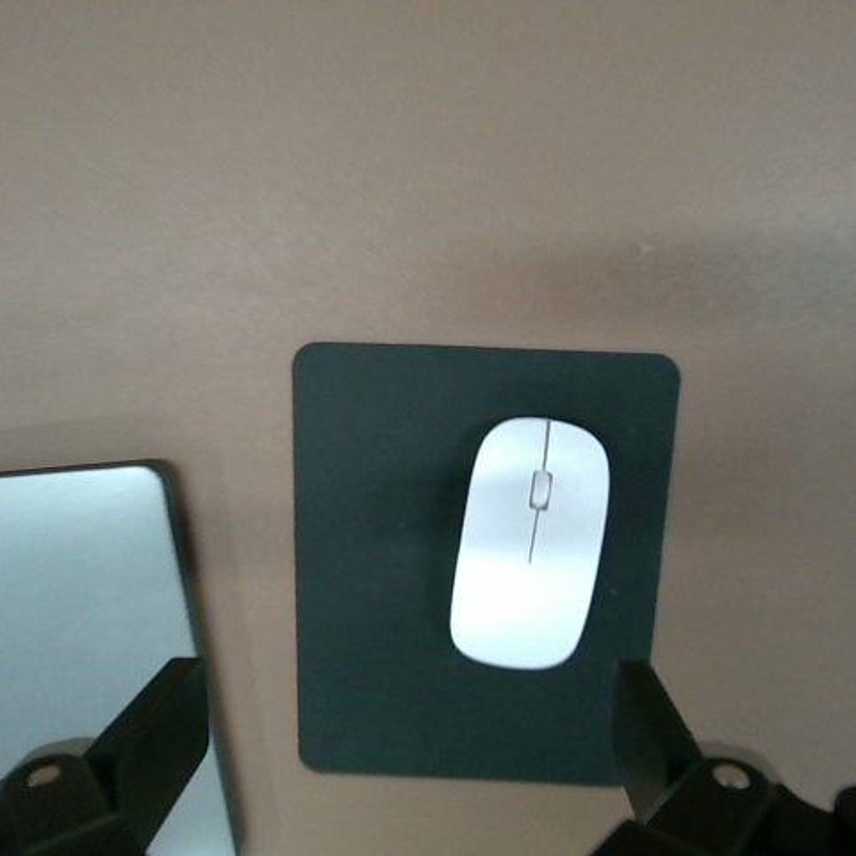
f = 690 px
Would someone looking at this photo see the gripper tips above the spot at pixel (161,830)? Yes.
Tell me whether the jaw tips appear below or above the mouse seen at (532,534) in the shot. In the shot, the jaw tips are below the mouse seen at (532,534).
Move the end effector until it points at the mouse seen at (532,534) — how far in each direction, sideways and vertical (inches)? That's 1.7 inches right and 0.4 inches up.
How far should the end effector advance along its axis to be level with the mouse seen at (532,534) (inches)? About 4.8 inches.
